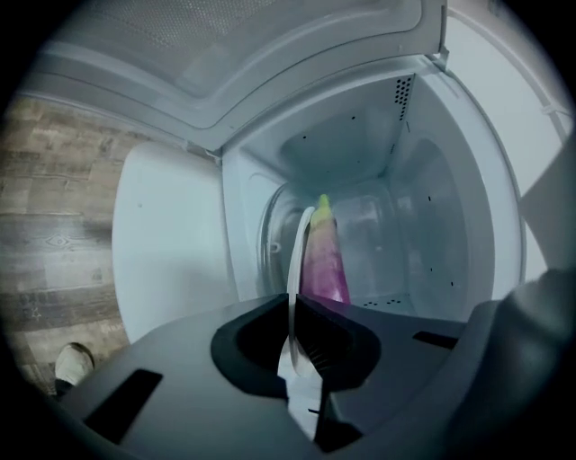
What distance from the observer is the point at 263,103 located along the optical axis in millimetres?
87

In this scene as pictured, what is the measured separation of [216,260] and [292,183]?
0.488ft

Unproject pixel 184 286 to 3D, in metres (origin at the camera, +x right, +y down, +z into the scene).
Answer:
(-0.085, 0.046, 0.088)

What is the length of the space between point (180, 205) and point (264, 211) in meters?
0.082

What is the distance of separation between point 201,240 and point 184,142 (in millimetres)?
101

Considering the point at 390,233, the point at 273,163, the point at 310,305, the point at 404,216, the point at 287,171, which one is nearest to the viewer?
the point at 310,305

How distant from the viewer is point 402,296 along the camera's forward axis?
27.0 cm

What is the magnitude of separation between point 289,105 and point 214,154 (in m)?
0.096

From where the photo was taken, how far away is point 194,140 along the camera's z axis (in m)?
0.106

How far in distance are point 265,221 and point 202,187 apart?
74 millimetres

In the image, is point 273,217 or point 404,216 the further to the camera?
point 404,216

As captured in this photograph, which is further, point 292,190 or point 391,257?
point 391,257

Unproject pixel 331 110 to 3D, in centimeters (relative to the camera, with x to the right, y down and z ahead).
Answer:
(3.7, -10.5, 9.4)

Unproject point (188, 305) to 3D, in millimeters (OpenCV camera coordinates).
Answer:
(-82, 62, 87)

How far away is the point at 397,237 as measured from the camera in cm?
28.3

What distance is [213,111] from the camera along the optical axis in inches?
3.33

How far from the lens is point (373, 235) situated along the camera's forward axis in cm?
31.0

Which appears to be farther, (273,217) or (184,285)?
(273,217)

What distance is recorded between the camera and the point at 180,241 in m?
0.094

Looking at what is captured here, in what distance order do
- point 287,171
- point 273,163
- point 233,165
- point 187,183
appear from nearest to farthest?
point 187,183, point 233,165, point 273,163, point 287,171

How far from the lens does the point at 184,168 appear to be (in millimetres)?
104

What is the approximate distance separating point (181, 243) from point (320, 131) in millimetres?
168

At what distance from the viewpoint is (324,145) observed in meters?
0.145
